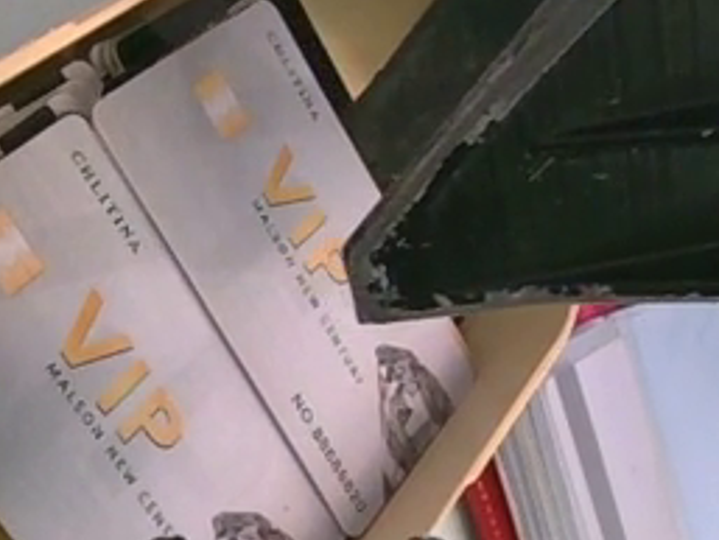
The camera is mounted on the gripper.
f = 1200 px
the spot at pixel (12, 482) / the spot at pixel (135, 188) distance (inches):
2.1
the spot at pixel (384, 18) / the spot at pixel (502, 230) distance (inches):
3.6
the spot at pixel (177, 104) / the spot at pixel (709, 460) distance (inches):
8.7
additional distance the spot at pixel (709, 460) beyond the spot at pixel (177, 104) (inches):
6.1
